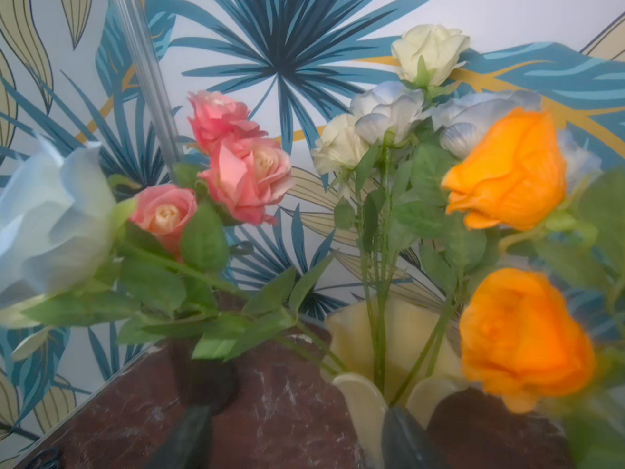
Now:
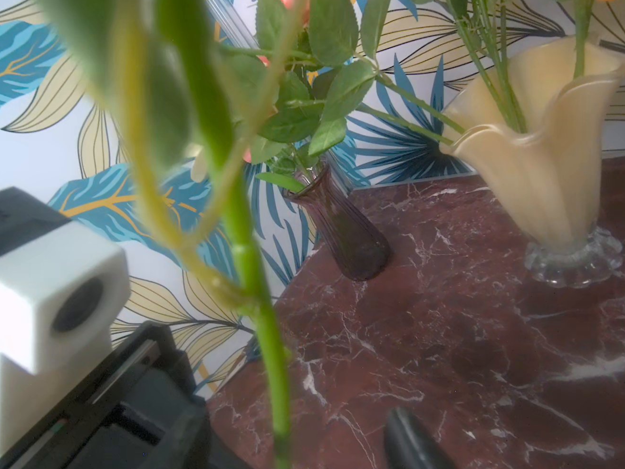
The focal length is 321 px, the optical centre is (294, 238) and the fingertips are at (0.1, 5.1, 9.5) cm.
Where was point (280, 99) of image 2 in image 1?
[182, 304]
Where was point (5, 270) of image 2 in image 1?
out of view
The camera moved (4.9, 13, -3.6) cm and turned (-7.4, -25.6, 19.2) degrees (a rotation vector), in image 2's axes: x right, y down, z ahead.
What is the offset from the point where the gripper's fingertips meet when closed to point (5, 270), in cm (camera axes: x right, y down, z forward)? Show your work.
Match in image 1: out of view, so can't triangulate
Estimated depth ~ 8.3 cm
Right of the camera = (x - centre x) * depth / focal length = (5 - 294) * 8.3 / 321 = -7.5 cm
Down from the camera = (y - centre y) * depth / focal length = (270 - 238) * 8.3 / 321 = 0.8 cm
From the fingertips = (right, down, depth) - fingertips = (-7.5, 0.8, 8.3) - (0.1, 5.1, 9.5) = (-7.6, -4.3, -1.2) cm
Between the fingers? no
